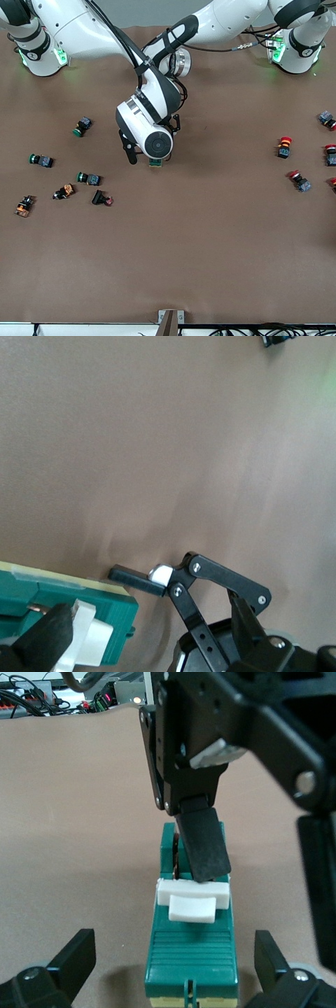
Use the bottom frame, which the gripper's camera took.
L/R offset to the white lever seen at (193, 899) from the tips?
0.011 m right
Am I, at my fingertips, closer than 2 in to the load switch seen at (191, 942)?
Yes
